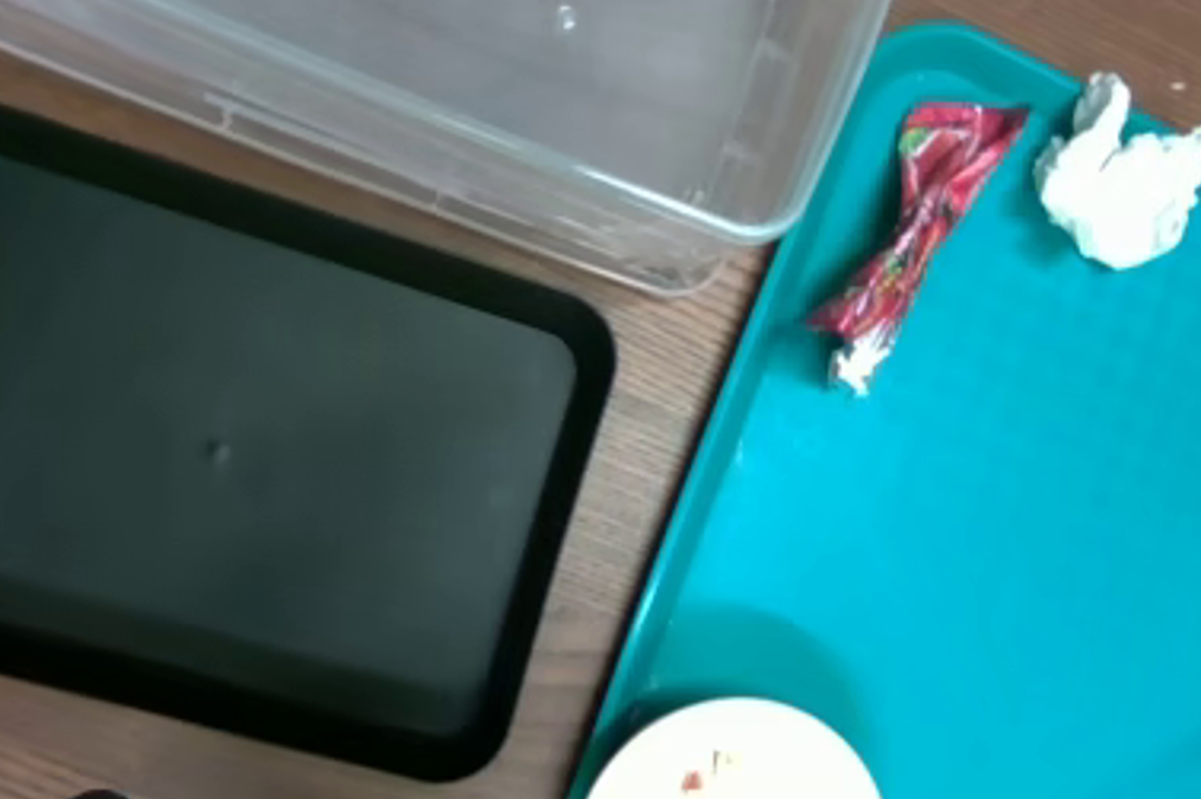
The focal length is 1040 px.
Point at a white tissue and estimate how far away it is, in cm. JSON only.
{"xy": [1119, 192], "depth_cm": 42.9}
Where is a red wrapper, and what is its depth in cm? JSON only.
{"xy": [954, 144], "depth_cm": 42.4}
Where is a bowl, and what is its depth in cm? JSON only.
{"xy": [737, 784], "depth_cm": 41.2}
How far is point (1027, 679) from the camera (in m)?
0.451
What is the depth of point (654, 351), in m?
0.425
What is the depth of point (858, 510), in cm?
43.9
